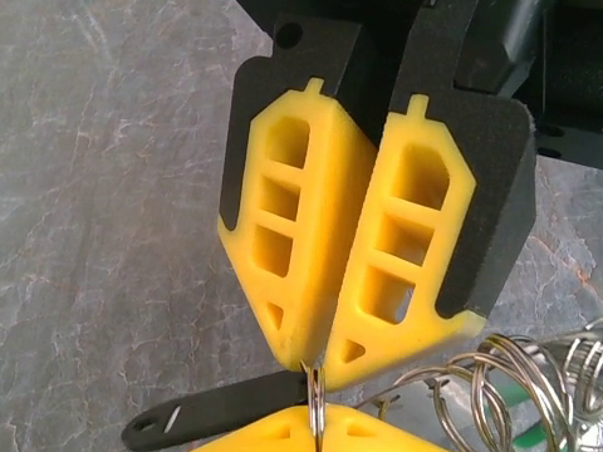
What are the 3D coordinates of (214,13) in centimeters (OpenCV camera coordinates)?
(-7.8, -19.1, 45.3)

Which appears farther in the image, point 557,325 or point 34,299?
point 34,299

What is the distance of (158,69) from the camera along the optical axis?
411 mm

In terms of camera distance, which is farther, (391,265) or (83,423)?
(83,423)

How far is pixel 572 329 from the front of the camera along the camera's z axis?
24.2 centimetres

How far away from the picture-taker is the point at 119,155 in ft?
1.165

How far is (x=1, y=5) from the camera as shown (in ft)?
1.651

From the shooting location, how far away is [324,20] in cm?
10.3

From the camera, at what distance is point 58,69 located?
42.7 centimetres

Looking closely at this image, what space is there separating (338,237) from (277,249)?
15mm

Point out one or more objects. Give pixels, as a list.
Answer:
- green key (530, 437)

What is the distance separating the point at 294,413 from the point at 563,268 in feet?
0.751

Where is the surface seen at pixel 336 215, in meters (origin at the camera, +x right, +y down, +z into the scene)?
(0.008, -0.002, 0.109)

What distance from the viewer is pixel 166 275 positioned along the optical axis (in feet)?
0.951

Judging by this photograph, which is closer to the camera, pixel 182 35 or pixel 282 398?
pixel 282 398

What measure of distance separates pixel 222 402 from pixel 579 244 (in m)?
0.236

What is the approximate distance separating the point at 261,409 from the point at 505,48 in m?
0.085

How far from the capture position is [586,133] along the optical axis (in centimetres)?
11.4
